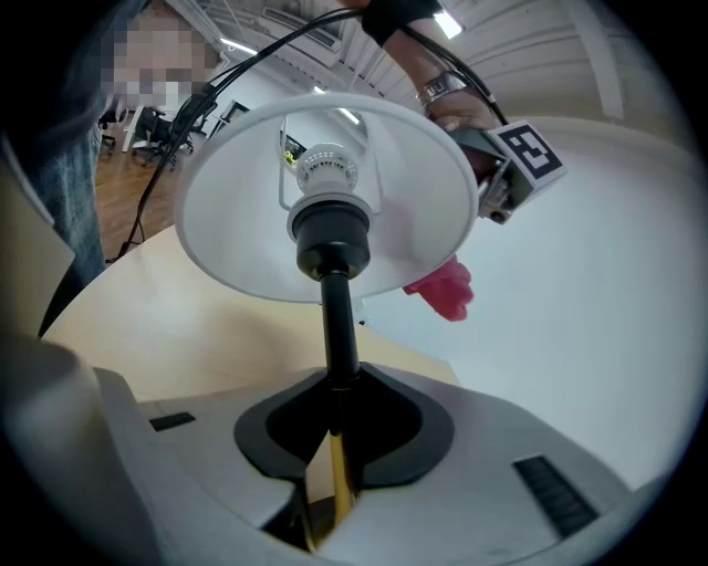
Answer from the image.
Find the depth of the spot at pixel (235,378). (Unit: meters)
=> approx. 0.134 metres
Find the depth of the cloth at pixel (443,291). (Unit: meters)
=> approx. 0.137 metres
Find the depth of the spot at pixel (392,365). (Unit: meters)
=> approx. 0.353 metres
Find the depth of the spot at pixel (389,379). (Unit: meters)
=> approx. 0.078 metres
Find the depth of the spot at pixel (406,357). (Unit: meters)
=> approx. 0.431 metres
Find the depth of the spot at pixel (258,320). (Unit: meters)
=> approx. 0.209 metres
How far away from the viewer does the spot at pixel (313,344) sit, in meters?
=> approx. 0.249 metres
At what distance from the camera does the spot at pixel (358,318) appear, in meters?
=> approx. 1.315 metres
